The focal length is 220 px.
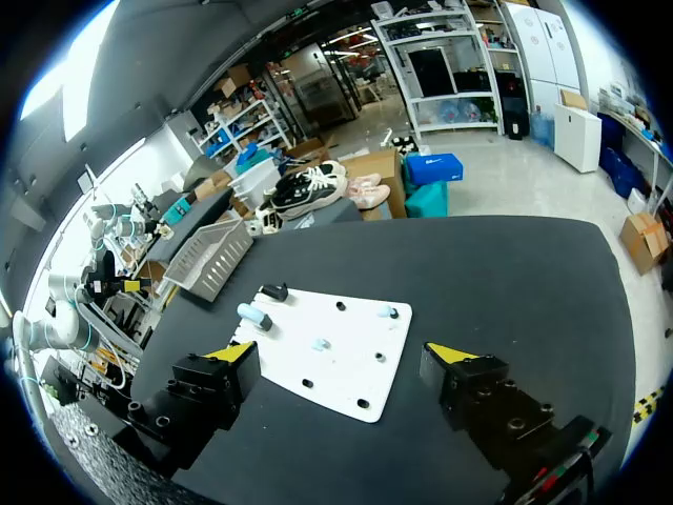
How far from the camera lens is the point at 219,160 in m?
3.860

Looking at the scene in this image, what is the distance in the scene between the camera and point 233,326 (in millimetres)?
402

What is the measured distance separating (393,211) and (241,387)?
3.816 ft

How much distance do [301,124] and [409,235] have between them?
3.585 m

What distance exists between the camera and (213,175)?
6.703 ft

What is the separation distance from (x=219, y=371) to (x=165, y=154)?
544.8 centimetres

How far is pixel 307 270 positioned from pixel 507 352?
1.173 ft

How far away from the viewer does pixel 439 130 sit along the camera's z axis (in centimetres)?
247.5

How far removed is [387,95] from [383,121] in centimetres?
180.0

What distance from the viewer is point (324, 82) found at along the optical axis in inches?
140.48

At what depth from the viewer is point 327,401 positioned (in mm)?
235

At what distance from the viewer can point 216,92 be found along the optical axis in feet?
9.681

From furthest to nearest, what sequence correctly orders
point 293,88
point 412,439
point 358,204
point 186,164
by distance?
1. point 186,164
2. point 293,88
3. point 358,204
4. point 412,439

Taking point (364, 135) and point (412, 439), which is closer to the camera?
point (412, 439)

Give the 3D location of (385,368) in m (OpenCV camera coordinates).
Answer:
(0.052, 0.123, 0.238)

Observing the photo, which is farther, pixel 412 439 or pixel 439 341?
pixel 439 341

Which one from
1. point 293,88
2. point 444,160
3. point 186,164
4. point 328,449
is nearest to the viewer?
point 328,449

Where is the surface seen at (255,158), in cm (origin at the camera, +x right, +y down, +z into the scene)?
(-105.5, -129.8, 235.5)

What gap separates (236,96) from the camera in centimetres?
259.9

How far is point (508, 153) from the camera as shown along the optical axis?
160.6 centimetres

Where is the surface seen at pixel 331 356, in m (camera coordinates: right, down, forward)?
(-0.012, 0.122, 0.276)

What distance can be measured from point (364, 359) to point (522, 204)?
1.664m

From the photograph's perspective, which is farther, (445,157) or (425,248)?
(445,157)
